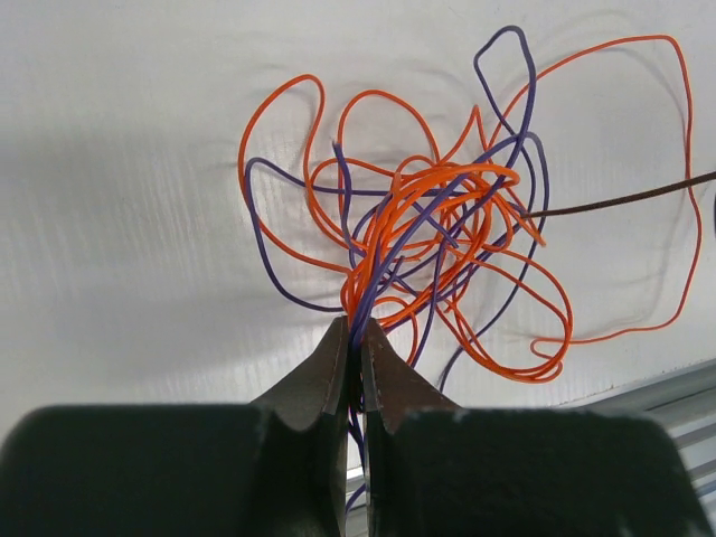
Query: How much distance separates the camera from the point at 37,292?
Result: ~16.6 cm
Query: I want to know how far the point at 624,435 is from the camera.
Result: ~3.1 cm
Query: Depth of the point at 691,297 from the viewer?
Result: ~27.6 cm
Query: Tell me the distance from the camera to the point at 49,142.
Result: ~16.0 cm
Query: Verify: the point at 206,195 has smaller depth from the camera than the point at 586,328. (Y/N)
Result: Y
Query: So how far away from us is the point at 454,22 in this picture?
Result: ~19.9 cm
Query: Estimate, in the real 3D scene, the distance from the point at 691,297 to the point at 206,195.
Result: ~30.4 cm
